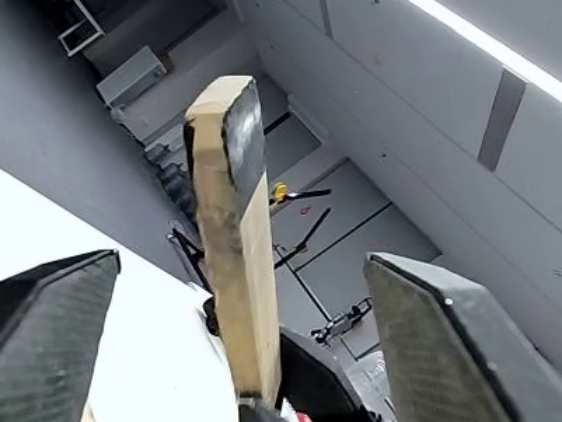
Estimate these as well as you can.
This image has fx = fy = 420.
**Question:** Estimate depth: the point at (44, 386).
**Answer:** Around 6.5 centimeters.

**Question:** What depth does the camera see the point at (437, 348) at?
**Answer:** Around 6.7 centimeters.

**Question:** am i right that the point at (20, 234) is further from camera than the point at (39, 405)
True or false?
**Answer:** True.

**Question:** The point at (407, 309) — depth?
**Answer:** Around 7.8 centimeters.

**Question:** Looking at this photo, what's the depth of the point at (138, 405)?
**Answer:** Around 41.6 centimeters.

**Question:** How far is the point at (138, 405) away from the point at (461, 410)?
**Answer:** Around 43.2 centimeters.

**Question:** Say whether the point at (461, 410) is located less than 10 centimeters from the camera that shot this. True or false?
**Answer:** True.

